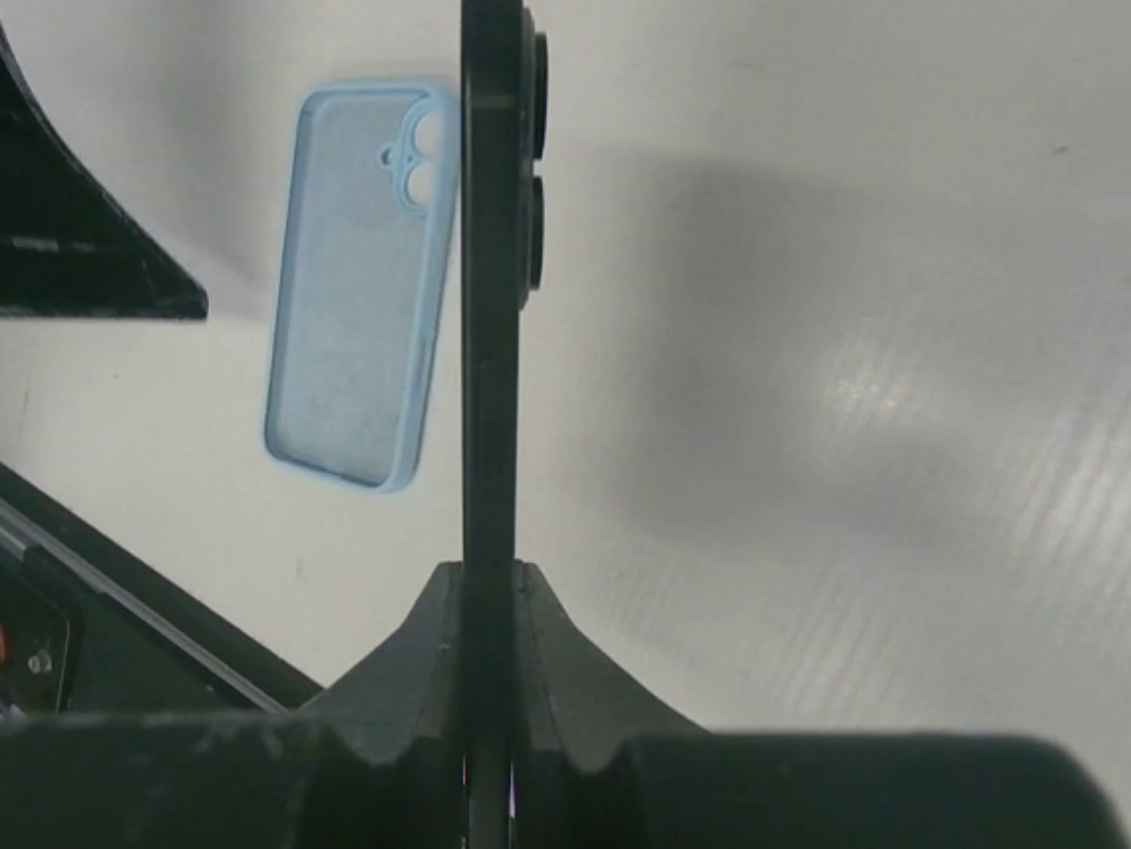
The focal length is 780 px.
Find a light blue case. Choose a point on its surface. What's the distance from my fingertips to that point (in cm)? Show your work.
Where the fingertips would meet: pixel (489, 579), depth ~ 14.9 cm
Light blue case: pixel (364, 239), depth ~ 30.2 cm
Ahead = object depth - fingertip depth = 30.2 - 14.9 = 15.3 cm
Right of the fingertips ~ -5.0 cm
Down from the fingertips ~ -11.5 cm
Total distance = sqrt(ahead**2 + right**2 + down**2) = sqrt(15.3**2 + (-5.0)**2 + (-11.5)**2) = 19.8 cm
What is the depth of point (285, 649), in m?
0.347
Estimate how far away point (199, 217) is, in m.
0.349
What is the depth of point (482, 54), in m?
0.089
